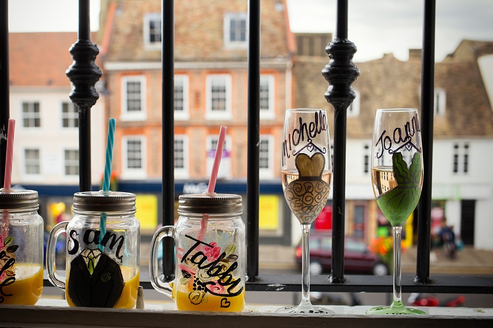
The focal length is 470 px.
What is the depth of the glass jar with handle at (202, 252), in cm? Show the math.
Edges: (196, 194), (196, 310)
Real size ≈ 13.6 cm
Size in the image = 310 − 194 = 116 px
Distance from the camera = focal length × real size ÷ size in the image = 470 × 13.6 ÷ 116 = 55.1 cm
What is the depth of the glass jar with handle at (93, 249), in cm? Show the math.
Edges: (93, 191), (93, 307)
Real size ≈ 13.9 cm
Size in the image = 307 − 191 = 116 px
Distance from the camera = focal length × real size ÷ size in the image = 470 × 13.9 ÷ 116 = 56.3 cm
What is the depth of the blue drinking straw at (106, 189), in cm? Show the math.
Edges: (112, 118), (100, 250)
Real size ≈ 16.1 cm
Size in the image = √((112 − 100)² + (250 − 118)²) = 133 px
Distance from the camera = focal length × real size ÷ size in the image = 470 × 16.1 ÷ 133 = 56.9 cm
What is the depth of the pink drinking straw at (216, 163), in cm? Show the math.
Edges: (224, 126), (210, 193)
Real size ≈ 8.2 cm
Size in the image = √((224 − 210)² + (193 − 126)²) = 68 px
Distance from the camera = focal length × real size ÷ size in the image = 470 × 8.2 ÷ 68 = 56.7 cm
